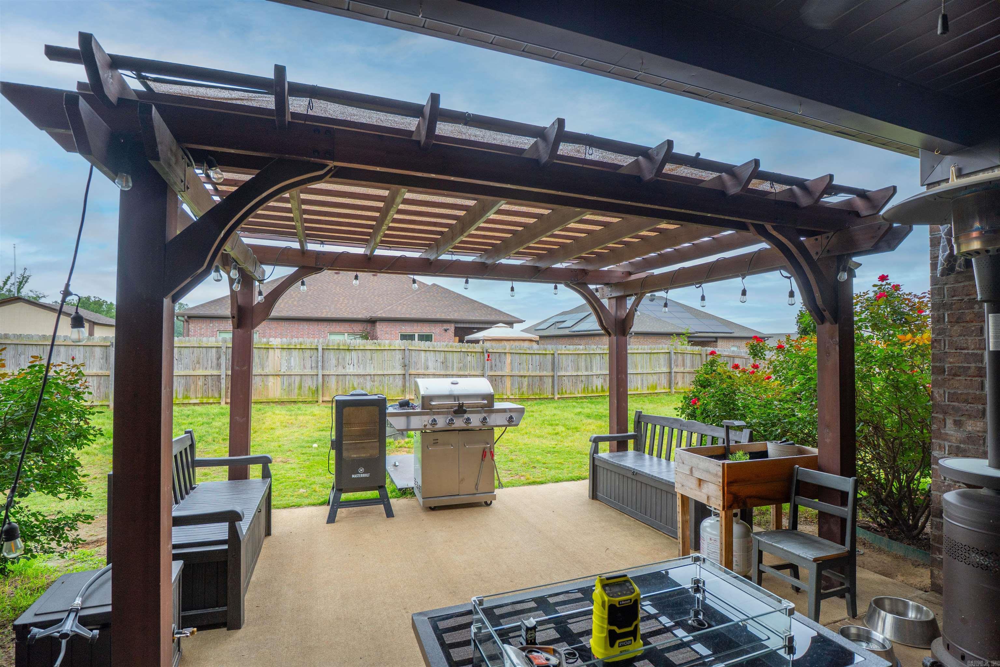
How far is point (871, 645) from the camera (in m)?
2.12
